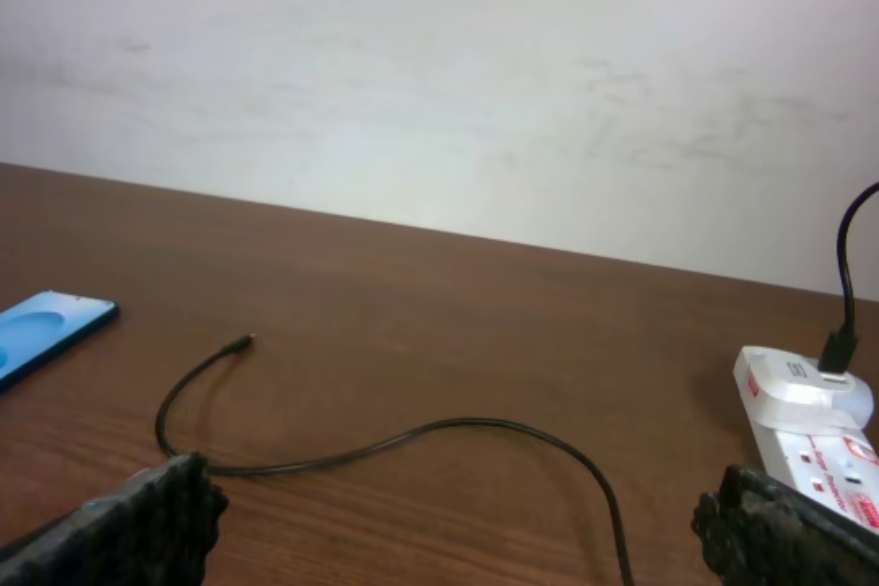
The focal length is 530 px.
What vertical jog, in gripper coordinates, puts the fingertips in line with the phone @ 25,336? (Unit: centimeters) Down: 11.9 cm
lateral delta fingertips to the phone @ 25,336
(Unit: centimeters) Left: 32.8 cm
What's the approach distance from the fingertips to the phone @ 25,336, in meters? 0.264 m
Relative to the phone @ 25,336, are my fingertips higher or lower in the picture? Lower
